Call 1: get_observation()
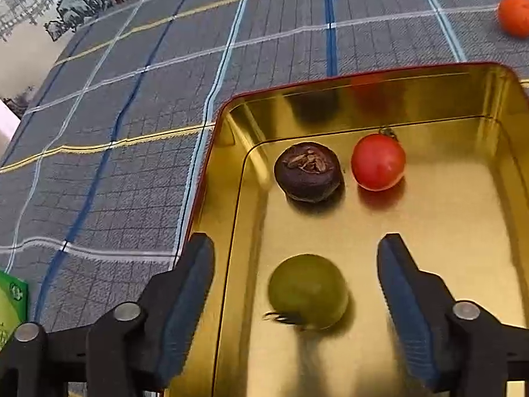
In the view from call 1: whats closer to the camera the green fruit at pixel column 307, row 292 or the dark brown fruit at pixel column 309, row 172 the green fruit
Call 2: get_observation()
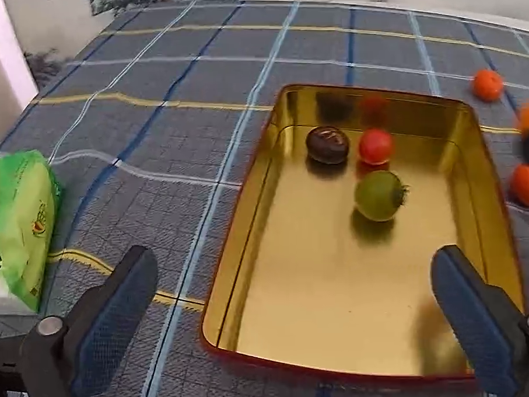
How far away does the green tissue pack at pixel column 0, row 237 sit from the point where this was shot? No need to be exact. about 7 inches
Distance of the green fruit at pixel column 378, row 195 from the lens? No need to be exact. about 10 inches
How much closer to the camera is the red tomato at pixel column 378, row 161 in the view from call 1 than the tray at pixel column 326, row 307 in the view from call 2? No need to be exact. 1 inch
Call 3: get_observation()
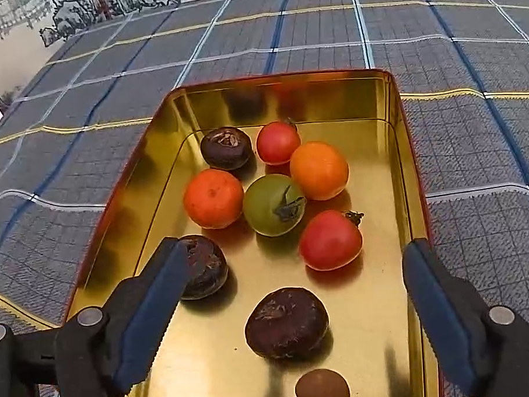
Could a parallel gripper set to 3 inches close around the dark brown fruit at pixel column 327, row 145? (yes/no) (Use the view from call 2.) yes
